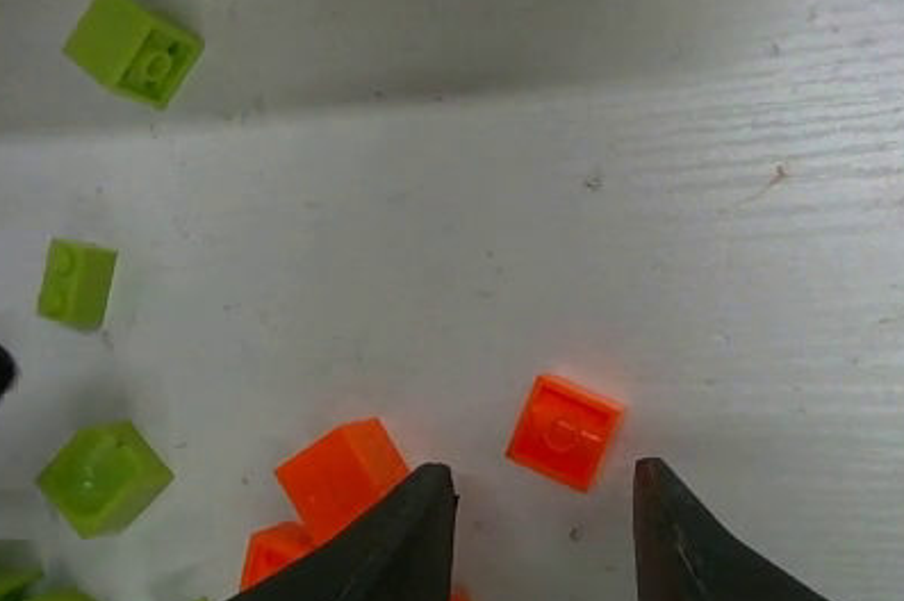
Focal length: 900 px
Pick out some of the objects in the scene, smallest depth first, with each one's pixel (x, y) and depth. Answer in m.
1. orange toy block: [563, 433], 0.155 m
2. orange toy block: [342, 474], 0.156 m
3. green toy block: [103, 476], 0.172 m
4. green toy block: [76, 287], 0.173 m

